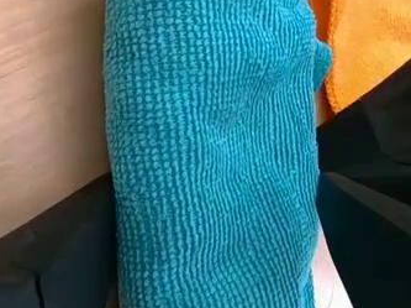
<question>Robot, is the towel at (212, 115) under 4 cm from your finger tips? Yes or no?</question>
<answer>Yes</answer>
